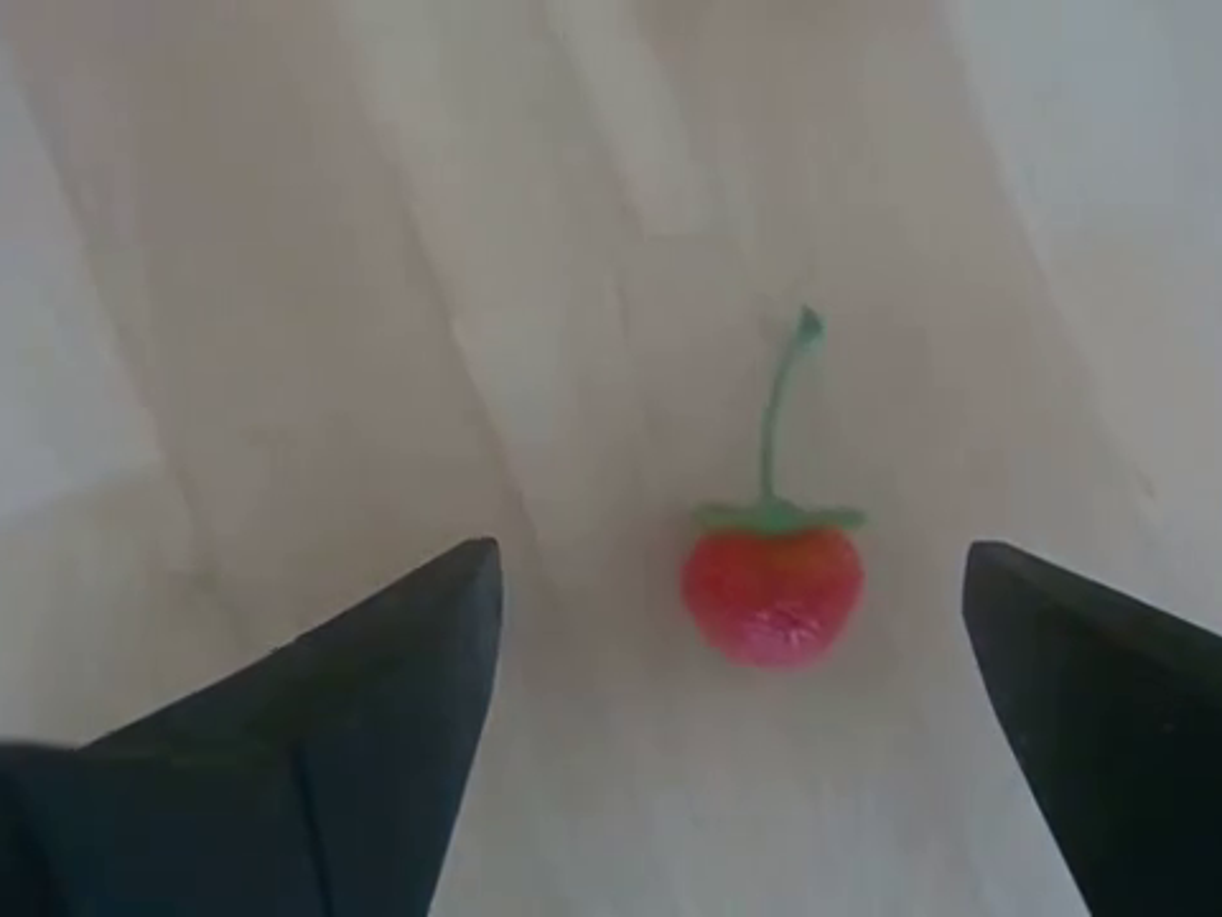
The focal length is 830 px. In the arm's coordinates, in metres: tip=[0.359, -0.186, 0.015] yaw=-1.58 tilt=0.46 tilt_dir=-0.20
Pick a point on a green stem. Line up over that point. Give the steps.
Green stem: pixel (770, 515)
Where the gripper would land: (701, 593)
Offset right in the image ~ 0.012 m
Offset up in the image ~ 0.011 m
Image right, in the arm's axes = (cos(yaw), sin(yaw)) = (cos(-1.58), sin(-1.58)) = (-0.009, -1.000)
Image up, in the arm's axes = (-sin(yaw), cos(yaw)) = (1.000, -0.009)
Move = offset right * image right + offset up * image up = 0.012 * (-0.009, -1.000) + 0.011 * (1.000, -0.009) = (0.011, -0.012) m
Target = tip + move = (0.359, -0.186) + (0.011, -0.012) = (0.370, -0.198) m
Length of the move = sqrt(0.011**2 + (-0.012)**2) = 0.016 m
Lined up before the move (within 0.02 m)? 0.016 < 0.02, so yes
